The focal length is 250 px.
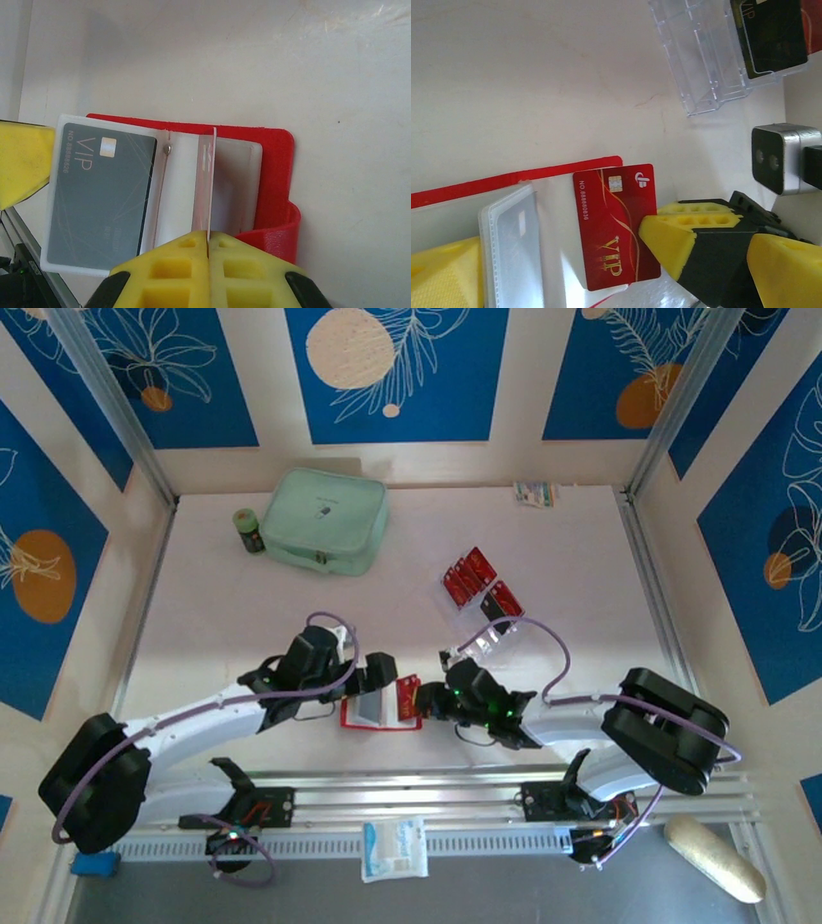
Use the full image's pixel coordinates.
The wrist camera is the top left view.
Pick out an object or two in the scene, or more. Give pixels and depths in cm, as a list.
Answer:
- grey card (103,192): 14.7 cm

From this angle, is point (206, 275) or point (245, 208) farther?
point (245, 208)

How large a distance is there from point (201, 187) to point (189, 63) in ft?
0.256

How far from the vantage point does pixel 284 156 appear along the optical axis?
10.5 cm

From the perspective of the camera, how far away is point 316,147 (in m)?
0.098

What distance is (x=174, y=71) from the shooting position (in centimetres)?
16.5

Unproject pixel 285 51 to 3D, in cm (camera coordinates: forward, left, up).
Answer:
(11.1, -3.6, 4.5)

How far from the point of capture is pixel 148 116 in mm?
181

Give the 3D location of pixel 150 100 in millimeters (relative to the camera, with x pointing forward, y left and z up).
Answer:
(182, 39, 38)

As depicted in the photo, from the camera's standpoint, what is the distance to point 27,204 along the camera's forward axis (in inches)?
16.40

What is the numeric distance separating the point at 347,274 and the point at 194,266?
0.187ft

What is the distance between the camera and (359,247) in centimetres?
8.5

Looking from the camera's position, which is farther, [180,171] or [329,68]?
[180,171]

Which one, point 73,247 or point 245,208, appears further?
point 73,247

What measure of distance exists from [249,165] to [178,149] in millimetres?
52

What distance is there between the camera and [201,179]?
0.130m

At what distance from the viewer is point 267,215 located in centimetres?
10.7

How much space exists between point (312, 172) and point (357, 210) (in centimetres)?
2.0
